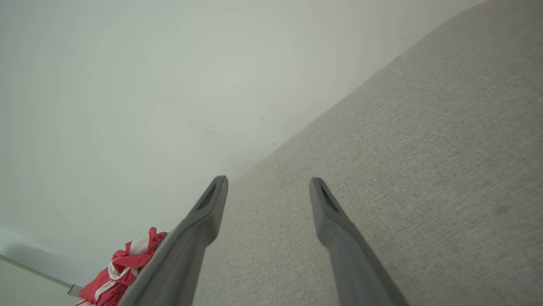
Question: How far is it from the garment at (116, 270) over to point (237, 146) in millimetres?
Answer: 430 mm

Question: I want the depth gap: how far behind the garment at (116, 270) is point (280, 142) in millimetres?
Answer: 246 mm

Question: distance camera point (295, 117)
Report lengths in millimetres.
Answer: 642 mm

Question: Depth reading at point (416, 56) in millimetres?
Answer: 304 mm

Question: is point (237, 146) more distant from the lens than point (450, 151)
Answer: Yes

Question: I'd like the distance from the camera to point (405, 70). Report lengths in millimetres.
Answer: 296 mm

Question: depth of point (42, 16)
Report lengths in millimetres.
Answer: 464 mm

